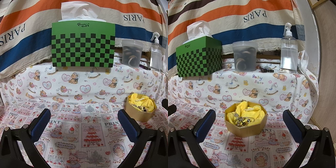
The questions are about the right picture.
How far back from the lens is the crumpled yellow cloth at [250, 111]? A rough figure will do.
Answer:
~24cm
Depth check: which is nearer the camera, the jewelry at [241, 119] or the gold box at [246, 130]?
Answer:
the gold box
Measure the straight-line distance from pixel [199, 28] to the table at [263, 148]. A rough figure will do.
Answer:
~47cm
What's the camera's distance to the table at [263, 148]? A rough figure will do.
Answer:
~13cm
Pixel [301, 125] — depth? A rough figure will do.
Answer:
~6cm
